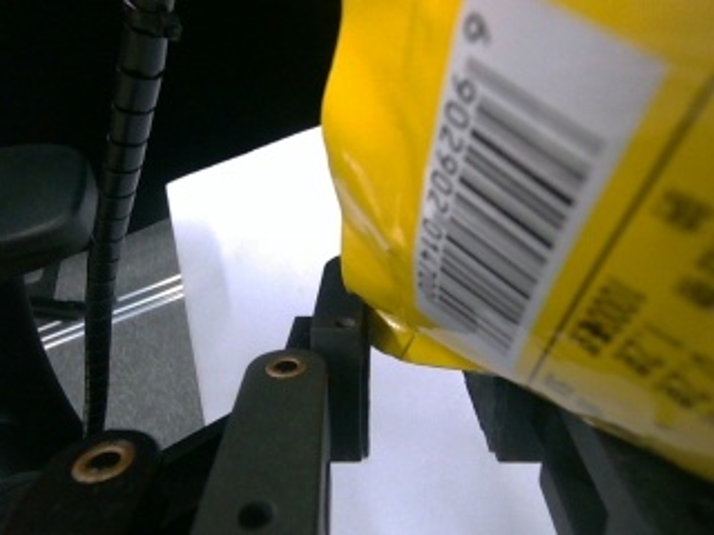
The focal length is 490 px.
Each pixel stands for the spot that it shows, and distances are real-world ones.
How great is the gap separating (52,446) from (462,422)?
0.28 metres

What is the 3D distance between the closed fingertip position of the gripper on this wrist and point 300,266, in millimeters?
173

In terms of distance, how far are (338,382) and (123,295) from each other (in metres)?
1.32

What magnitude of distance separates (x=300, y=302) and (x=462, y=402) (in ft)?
0.33

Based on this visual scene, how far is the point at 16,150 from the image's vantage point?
246 millimetres

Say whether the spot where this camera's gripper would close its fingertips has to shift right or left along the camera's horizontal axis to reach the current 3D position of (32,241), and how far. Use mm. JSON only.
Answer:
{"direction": "left", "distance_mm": 144}

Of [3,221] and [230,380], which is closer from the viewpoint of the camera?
[3,221]

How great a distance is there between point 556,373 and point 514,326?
0.01m

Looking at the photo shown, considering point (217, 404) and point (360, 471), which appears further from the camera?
point (217, 404)

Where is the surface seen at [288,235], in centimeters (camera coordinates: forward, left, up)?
(29.6, 4.1, 2.0)

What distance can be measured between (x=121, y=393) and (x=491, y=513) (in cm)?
106.2

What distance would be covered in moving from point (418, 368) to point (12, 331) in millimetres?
222

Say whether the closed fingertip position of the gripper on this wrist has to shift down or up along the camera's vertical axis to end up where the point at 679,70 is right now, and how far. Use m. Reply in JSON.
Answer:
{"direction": "up", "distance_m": 0.022}

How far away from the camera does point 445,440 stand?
0.20 metres

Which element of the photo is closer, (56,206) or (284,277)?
(56,206)

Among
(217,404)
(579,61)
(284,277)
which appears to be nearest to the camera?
(579,61)

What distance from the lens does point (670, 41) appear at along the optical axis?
39 millimetres

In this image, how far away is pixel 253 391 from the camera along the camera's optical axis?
6.9 cm

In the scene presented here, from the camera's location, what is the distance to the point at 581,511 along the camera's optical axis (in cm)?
6.5

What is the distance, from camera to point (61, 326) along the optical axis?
3.912 ft

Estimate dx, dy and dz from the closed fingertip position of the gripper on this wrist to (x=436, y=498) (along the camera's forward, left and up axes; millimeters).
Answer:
(73, -17, -82)

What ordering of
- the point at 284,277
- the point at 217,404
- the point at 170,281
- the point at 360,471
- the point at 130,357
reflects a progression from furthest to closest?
the point at 170,281
the point at 130,357
the point at 284,277
the point at 217,404
the point at 360,471

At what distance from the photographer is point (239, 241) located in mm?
300

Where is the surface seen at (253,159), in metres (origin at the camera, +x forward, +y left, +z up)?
(0.351, 0.074, 0.078)

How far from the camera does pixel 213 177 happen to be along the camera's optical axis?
347mm

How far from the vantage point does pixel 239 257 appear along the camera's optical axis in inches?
11.49

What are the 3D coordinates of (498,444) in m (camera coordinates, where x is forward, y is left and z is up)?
(0.086, -0.025, -0.032)
